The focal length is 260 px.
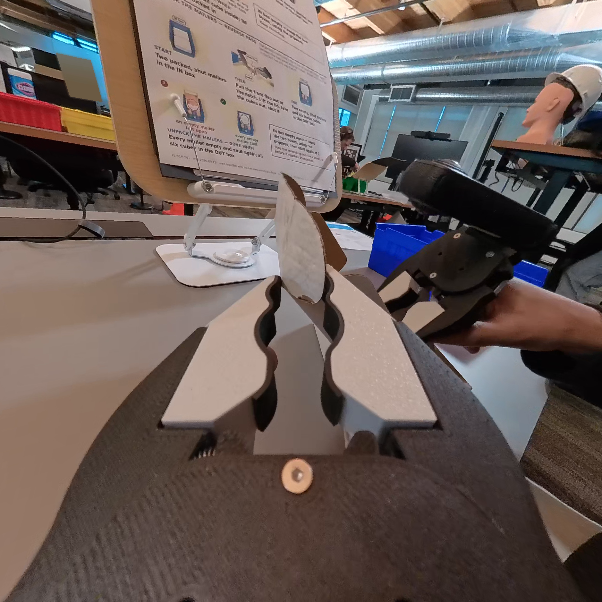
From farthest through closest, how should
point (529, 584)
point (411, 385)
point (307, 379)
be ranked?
point (307, 379) > point (411, 385) > point (529, 584)

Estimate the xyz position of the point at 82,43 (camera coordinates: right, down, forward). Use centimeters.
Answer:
(-398.3, -471.3, 472.8)

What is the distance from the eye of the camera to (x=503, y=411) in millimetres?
282

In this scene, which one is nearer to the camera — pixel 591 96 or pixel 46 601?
pixel 46 601

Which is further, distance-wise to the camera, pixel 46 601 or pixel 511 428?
pixel 511 428

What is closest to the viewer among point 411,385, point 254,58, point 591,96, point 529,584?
point 529,584

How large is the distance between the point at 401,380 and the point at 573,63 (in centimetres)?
601.3

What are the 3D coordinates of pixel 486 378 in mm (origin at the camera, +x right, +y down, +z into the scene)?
(236, 99, 328)

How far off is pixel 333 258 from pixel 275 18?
355 mm

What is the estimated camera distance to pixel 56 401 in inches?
7.54

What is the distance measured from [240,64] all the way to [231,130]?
87mm

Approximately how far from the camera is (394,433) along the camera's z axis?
0.204ft

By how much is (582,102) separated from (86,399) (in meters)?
2.194

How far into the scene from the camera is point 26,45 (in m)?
4.226

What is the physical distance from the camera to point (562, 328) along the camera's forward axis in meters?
0.211

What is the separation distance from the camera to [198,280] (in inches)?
15.09

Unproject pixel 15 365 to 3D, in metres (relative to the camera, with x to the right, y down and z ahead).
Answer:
(-0.230, 0.052, 0.209)

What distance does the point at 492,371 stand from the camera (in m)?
0.346

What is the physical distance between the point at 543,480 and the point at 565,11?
5127 mm

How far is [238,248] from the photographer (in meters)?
0.535

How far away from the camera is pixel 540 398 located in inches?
12.44

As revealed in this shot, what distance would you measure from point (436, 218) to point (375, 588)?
4.545 m

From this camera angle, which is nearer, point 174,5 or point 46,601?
point 46,601
